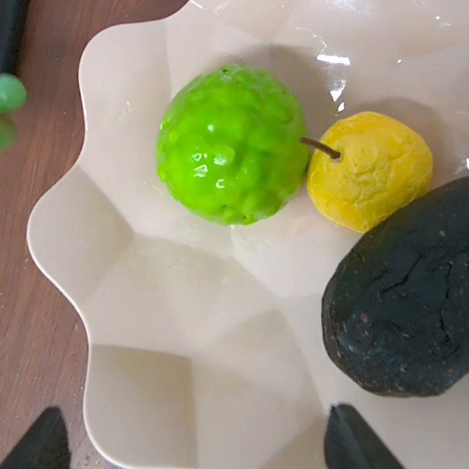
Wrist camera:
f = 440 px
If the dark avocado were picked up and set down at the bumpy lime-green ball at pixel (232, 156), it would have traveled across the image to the left.
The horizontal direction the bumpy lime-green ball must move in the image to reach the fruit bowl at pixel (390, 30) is right.
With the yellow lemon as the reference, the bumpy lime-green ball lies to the left in the picture.
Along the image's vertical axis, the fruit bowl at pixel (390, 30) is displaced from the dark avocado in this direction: up.
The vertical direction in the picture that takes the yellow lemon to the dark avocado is down.
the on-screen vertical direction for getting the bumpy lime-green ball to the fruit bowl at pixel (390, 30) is up
